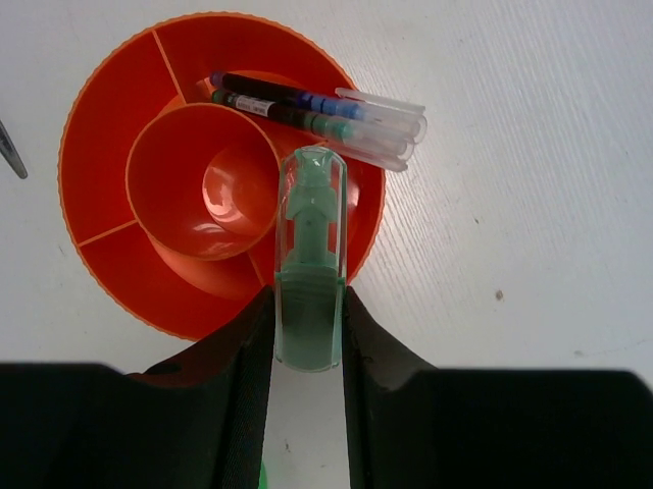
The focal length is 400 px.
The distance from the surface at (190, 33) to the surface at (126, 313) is 7.7in.
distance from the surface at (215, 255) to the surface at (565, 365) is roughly 10.3in
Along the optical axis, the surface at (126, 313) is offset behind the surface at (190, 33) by 4.2in.
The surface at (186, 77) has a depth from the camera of 7.2in.
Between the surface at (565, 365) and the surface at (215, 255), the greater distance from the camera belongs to the surface at (565, 365).
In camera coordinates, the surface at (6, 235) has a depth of 10.9in.
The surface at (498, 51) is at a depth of 10.3in.
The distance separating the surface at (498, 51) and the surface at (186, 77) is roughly 7.9in.
